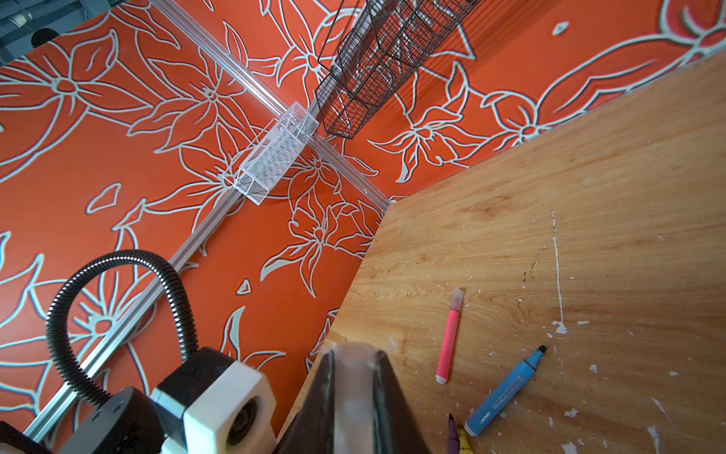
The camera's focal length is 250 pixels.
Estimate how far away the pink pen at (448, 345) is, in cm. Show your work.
Physical size ≈ 13.6 cm
Endpoints: (441, 383), (460, 289)
Apparent size = sqrt((460 - 441)^2 + (383 - 289)^2) = 96 px
Depth = focal length * physical size / apparent size = 250 * 13.6 / 96 = 35.4 cm
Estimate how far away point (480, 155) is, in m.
0.631
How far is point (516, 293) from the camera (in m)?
0.346
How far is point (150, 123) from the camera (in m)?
0.660
